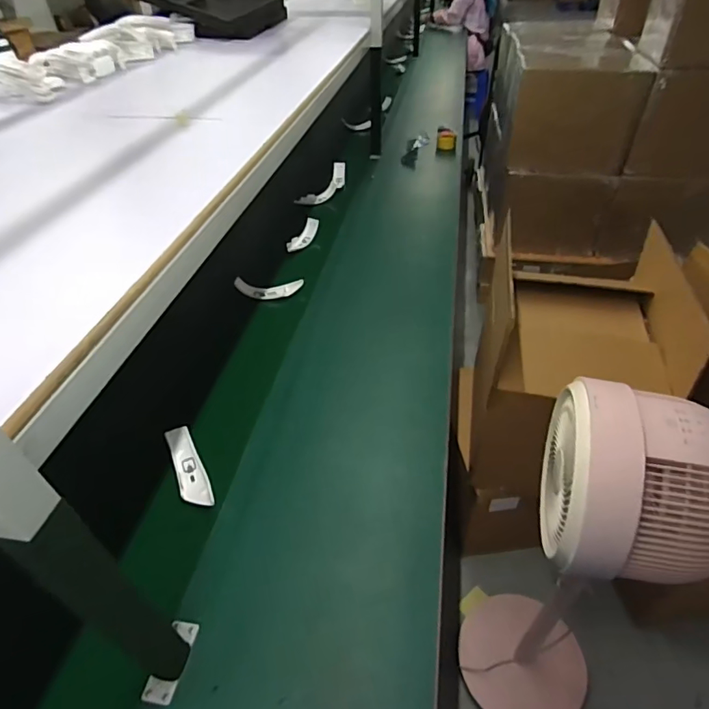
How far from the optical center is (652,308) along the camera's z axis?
1.142 metres

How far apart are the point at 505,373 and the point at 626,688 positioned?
1056 millimetres

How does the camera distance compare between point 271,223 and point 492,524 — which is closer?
point 492,524

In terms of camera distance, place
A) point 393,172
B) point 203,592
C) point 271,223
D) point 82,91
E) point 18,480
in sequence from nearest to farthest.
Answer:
point 18,480 < point 203,592 < point 82,91 < point 271,223 < point 393,172

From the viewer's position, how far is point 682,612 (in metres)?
1.370

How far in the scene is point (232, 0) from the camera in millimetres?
1831

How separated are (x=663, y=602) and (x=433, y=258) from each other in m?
1.279

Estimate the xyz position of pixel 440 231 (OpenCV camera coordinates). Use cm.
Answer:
(30.4, -42.8, 167.8)

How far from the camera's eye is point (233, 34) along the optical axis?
186.2cm

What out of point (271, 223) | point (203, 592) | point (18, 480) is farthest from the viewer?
point (271, 223)

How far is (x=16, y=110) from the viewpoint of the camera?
1.158 m

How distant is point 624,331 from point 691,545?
2.262 ft

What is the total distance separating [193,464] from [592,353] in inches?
38.05

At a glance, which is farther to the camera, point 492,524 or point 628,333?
point 492,524

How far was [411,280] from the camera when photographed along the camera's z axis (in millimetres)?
1439

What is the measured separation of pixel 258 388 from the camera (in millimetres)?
1401

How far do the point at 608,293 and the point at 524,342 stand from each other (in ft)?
0.772

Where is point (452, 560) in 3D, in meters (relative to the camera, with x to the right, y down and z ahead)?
(0.324, 0.679, 1.523)

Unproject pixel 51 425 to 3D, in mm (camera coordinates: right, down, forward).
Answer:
(-277, 66, 434)

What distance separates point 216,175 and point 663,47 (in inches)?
74.03

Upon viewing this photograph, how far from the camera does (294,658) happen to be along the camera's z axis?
662 mm

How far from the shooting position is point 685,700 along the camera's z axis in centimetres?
129.4

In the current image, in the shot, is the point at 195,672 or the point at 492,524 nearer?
the point at 195,672
